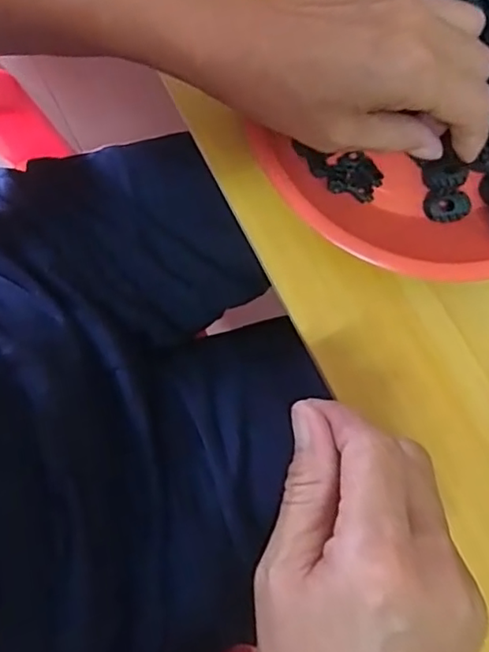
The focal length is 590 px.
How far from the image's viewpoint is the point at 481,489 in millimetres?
318

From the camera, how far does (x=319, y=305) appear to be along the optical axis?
0.322 metres

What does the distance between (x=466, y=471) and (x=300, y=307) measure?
107mm

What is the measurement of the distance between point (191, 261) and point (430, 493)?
0.778 feet

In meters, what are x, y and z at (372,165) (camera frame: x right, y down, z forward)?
(0.068, -0.092, 0.317)

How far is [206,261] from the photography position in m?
0.436

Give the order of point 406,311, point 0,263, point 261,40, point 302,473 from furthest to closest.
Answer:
point 0,263 → point 406,311 → point 302,473 → point 261,40

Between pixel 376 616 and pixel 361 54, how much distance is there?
0.641 ft

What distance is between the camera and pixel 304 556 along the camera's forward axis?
24.7 cm

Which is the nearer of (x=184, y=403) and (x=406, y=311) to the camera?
(x=406, y=311)

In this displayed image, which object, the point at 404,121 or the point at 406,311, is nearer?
the point at 404,121

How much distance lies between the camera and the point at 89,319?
39.8 centimetres

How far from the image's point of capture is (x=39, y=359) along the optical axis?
0.347m

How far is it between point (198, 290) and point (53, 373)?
0.460 ft

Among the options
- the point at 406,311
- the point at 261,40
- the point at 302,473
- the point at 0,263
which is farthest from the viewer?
the point at 0,263

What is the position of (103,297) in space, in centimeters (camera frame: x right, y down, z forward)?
(-10.2, -2.7, 41.6)

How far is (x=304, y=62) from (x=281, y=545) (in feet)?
0.614

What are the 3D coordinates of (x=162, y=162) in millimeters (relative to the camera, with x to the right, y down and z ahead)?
(-62, -125, 414)

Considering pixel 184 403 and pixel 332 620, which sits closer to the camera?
pixel 332 620

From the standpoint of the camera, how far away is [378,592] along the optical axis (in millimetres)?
220

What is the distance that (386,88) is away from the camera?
230 mm

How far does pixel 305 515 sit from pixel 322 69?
0.570 ft

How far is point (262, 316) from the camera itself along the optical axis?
52.0 centimetres
